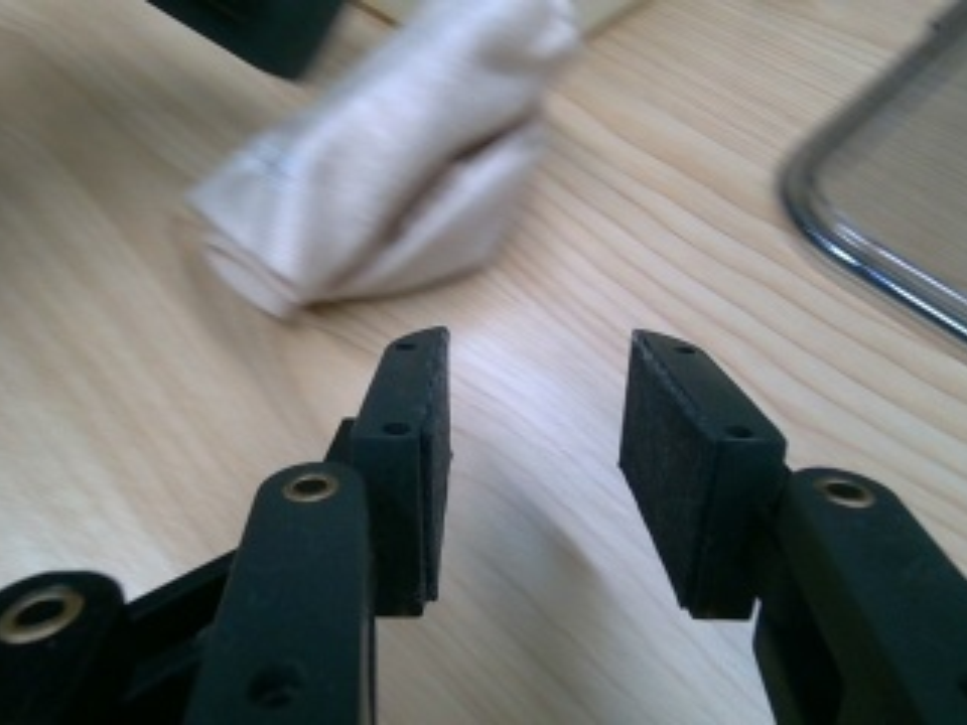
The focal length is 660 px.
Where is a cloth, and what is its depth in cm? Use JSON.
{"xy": [391, 167], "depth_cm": 13.4}
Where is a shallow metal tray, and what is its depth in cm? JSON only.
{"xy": [935, 303], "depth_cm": 15.7}
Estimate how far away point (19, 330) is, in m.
0.146
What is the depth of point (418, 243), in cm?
14.4
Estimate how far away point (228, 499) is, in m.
0.126
